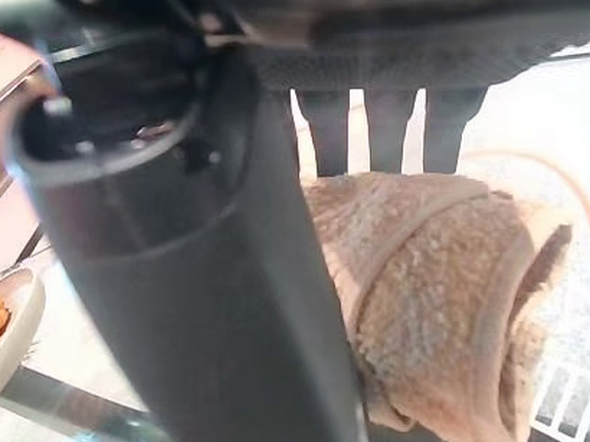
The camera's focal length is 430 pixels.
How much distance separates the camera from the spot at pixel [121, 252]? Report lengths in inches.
Roughly 2.3 inches
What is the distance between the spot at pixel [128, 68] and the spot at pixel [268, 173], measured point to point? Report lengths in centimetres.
Roughly 2.1 centimetres
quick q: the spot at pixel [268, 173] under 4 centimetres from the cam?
No
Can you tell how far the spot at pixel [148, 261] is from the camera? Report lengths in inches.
Roughly 2.4 inches
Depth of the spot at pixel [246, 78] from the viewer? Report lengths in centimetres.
Roughly 5.9 centimetres
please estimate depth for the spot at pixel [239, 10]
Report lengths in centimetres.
Roughly 5.3 centimetres
